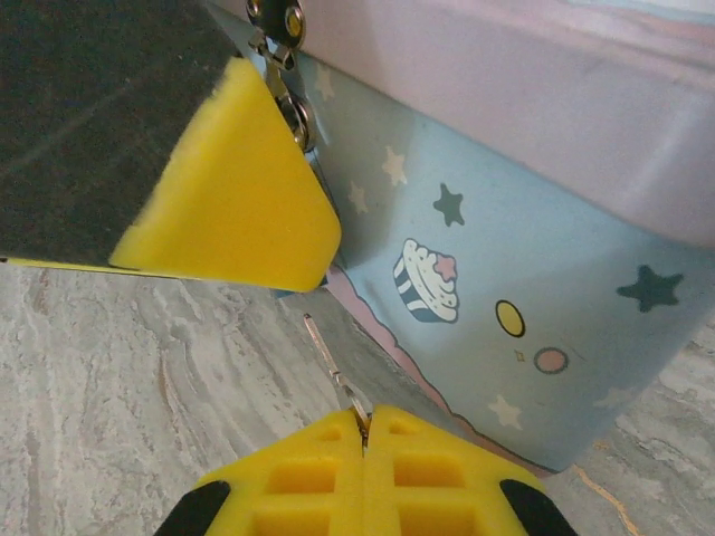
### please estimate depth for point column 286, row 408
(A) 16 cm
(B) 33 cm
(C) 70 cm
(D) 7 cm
(A)

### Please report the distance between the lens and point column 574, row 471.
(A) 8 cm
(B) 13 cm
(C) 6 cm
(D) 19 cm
(B)

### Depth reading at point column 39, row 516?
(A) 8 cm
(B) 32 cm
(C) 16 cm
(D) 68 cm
(C)

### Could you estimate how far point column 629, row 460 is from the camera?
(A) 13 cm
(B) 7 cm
(A)

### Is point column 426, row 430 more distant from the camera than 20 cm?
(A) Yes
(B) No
(B)

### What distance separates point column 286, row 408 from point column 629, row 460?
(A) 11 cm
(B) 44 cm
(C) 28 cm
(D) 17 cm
(A)

